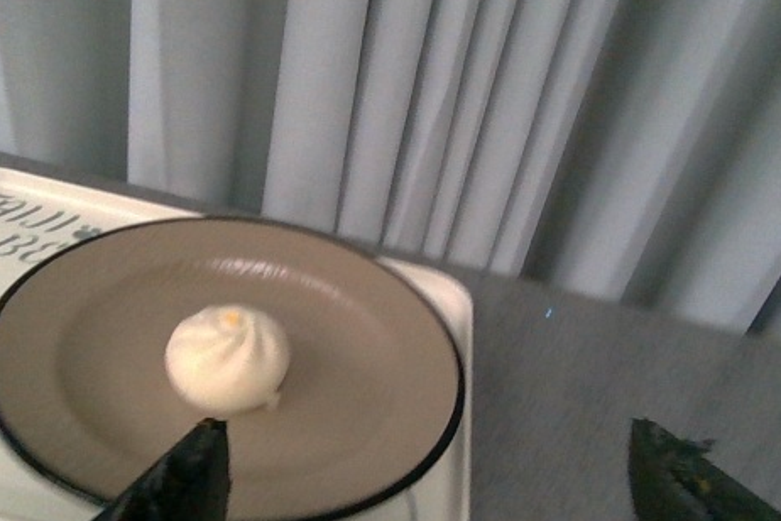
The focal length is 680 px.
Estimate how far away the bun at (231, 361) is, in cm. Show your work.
Physical span: about 5.7 cm
Opposite edges: (168, 343), (285, 378)
Span in the image = sqrt((285 - 168)^2 + (378 - 343)^2) = 122 px
Depth = focal length * physical span / span in the image = 680 * 5.7 / 122 = 31.8 cm
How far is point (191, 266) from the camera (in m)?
0.402
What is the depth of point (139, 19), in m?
0.444
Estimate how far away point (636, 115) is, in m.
0.456
